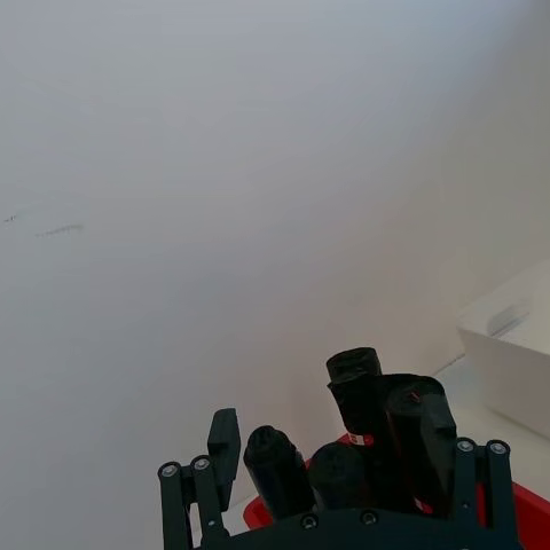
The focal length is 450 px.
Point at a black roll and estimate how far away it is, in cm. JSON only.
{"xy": [275, 463], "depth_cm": 32.2}
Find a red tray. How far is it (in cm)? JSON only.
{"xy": [547, 527], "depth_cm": 30.7}
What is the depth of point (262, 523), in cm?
38.2
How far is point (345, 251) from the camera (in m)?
0.549
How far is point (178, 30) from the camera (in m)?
0.450
